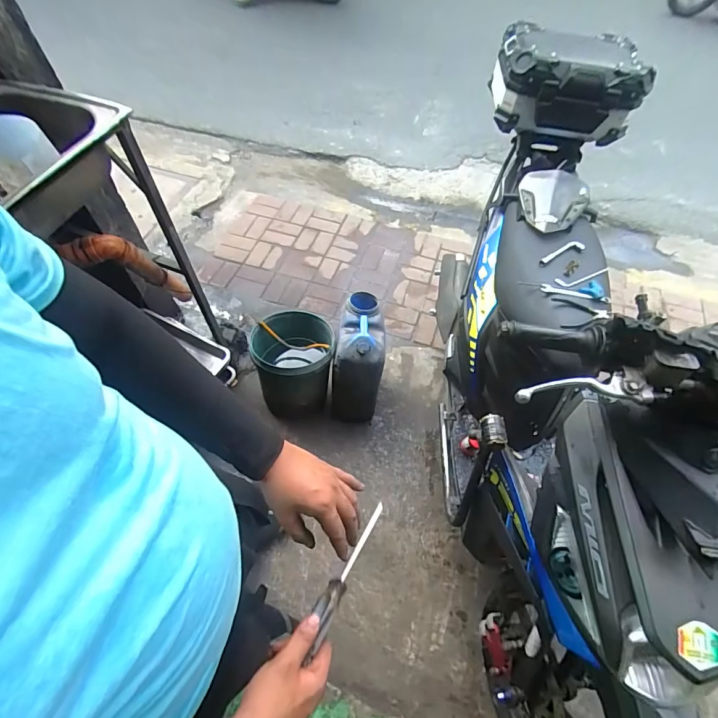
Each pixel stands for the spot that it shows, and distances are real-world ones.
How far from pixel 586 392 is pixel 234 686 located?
66.9 cm

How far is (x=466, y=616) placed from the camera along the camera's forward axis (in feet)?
3.968

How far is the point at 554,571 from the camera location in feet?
2.157

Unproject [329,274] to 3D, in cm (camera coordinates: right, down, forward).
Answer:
(-17.1, -49.1, 234.0)

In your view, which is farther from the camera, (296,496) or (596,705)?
(596,705)

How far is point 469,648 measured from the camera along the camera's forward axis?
1.156 m

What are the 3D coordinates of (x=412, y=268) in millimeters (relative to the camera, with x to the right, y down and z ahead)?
(309, -523, 2326)

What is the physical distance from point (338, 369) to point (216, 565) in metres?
1.137

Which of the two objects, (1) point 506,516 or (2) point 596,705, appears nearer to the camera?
(1) point 506,516

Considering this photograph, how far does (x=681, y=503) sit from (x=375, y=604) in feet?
3.006

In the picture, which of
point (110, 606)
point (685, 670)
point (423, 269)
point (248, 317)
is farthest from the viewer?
point (423, 269)

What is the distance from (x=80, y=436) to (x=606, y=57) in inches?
77.21

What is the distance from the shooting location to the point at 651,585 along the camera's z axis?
57.4 cm

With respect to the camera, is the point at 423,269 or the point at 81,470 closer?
the point at 81,470

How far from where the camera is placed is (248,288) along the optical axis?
7.395ft

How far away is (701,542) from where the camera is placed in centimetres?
56.0

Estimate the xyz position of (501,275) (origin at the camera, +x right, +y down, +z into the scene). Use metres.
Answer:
(0.430, -0.252, 1.210)

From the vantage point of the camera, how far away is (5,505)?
0.629 feet

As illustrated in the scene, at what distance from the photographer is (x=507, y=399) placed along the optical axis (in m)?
1.248

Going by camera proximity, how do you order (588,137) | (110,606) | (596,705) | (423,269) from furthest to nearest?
(423,269), (588,137), (596,705), (110,606)

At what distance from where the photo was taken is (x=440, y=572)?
1278 millimetres

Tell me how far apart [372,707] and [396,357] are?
1.270m

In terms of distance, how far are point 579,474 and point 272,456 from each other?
0.493m
